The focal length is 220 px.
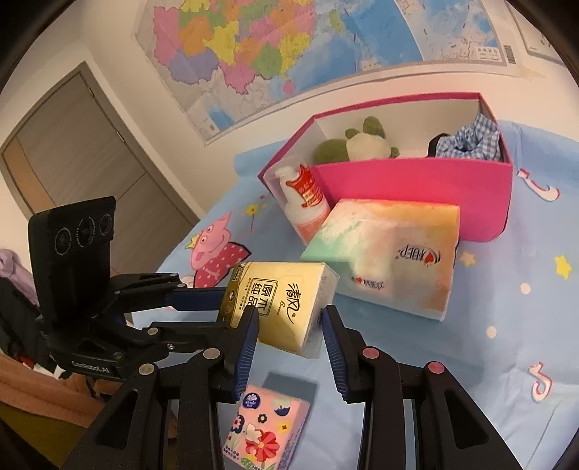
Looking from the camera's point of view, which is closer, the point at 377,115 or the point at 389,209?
the point at 389,209

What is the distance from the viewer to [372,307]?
0.607ft

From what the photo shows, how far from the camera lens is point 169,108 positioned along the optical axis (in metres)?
0.667

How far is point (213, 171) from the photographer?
35.25 inches

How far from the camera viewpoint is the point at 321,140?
0.355 m

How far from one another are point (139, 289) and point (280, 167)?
0.169 m

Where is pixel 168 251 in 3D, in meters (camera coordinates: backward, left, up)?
(-1.360, 0.848, 0.018)

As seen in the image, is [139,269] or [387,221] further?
[139,269]

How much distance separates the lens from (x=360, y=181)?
19.4 centimetres

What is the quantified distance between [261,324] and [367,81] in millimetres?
383

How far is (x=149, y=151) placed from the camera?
3.677 ft

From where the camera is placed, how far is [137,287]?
0.156m

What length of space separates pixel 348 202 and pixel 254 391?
194mm

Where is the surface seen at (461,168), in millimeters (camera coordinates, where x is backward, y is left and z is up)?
(-120, -126, 63)

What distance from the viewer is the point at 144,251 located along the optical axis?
1.251 meters

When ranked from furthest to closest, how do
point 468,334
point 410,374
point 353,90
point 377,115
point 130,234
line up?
1. point 130,234
2. point 353,90
3. point 377,115
4. point 468,334
5. point 410,374

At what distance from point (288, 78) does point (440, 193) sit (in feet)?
1.247

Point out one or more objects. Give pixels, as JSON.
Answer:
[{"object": "blue sheet", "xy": [507, 325]}]
